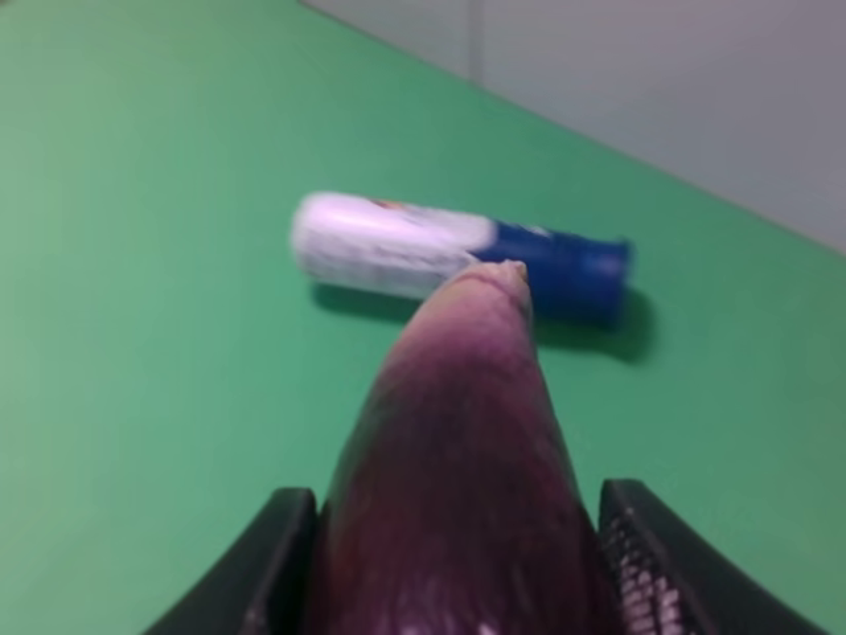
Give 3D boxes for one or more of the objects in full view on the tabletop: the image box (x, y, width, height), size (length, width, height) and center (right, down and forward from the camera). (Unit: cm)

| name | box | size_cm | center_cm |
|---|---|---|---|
| white and blue tube | [292, 193, 340, 135] | [16.4, 3.9, 4.9] | [1.9, -2.6, 41.2] |

